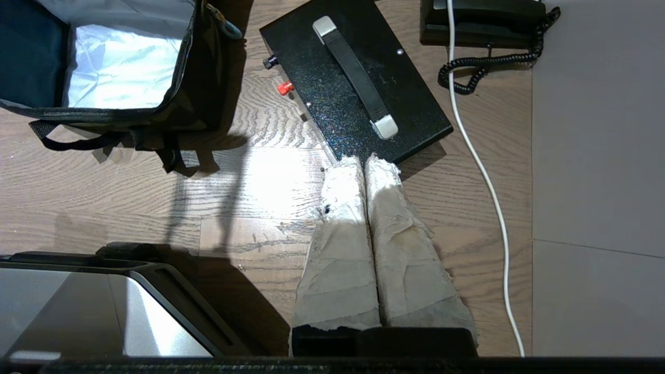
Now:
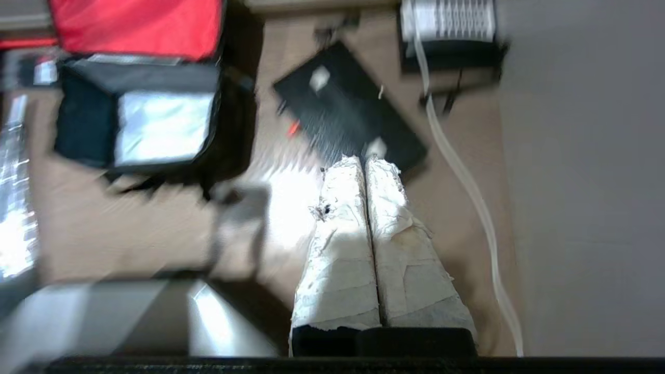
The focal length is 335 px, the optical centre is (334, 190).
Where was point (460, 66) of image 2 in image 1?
[492, 36]
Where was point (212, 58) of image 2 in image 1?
out of view
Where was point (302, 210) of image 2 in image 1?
[287, 187]
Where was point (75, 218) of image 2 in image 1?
[8, 174]
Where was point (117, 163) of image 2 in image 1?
[66, 110]
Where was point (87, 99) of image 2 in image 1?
[22, 21]
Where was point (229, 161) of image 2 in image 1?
[203, 120]
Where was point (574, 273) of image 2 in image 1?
[617, 297]
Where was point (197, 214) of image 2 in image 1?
[160, 181]
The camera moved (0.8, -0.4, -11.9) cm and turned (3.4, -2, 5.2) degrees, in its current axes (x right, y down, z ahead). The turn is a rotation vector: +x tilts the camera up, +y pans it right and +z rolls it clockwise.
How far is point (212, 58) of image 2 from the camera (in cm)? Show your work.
Same point in image 1: out of view, so can't triangulate
Depth ~ 61.5 cm
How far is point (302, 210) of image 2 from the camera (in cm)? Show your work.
Same point in image 1: (287, 187)
Lens distortion: small
With the camera's turn undone = (287, 187) rotated by (-3.4, 2, -5.2) degrees = (300, 211)
Parallax in x = 300 - 302 = -2 px, too small to triangulate
Depth ~ 73.4 cm
